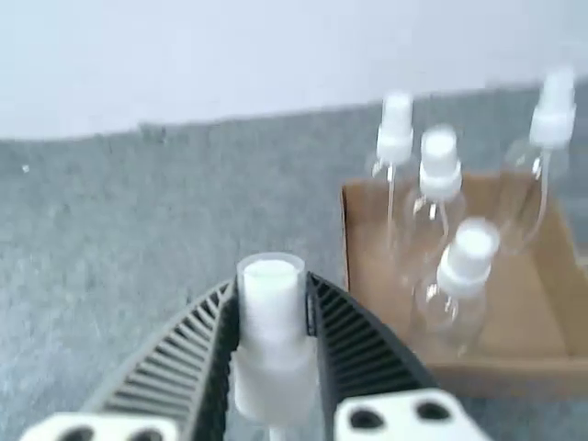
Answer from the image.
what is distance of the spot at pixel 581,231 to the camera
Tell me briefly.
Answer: Looks like 14.2 in.
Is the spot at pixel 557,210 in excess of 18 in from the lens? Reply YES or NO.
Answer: NO
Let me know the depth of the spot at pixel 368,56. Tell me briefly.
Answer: Approximately 19.6 in.
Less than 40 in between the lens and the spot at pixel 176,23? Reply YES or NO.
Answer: YES
